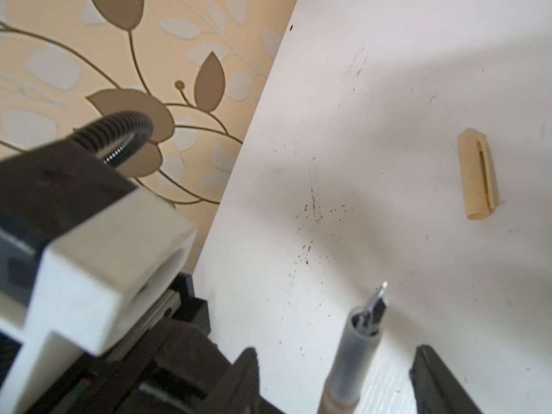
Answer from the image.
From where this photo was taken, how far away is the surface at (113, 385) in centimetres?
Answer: 13.0 centimeters.
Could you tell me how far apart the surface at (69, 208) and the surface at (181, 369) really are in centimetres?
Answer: 8.4 centimeters.
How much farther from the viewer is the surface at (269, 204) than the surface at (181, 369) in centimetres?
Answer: 29.8 centimeters.
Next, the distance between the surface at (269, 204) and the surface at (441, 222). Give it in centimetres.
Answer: 27.2 centimeters.
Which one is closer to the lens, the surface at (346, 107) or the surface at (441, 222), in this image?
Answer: The surface at (441, 222).
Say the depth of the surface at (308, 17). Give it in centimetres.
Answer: 52.0 centimeters.
